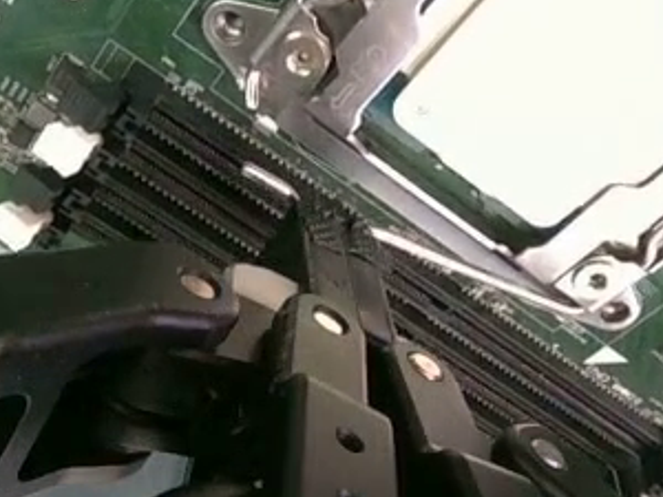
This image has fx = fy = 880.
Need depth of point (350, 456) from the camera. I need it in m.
0.09
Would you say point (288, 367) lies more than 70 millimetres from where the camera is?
Yes
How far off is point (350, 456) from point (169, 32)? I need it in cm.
9
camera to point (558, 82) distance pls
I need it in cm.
15
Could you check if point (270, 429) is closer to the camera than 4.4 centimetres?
No
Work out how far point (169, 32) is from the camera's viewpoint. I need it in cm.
15
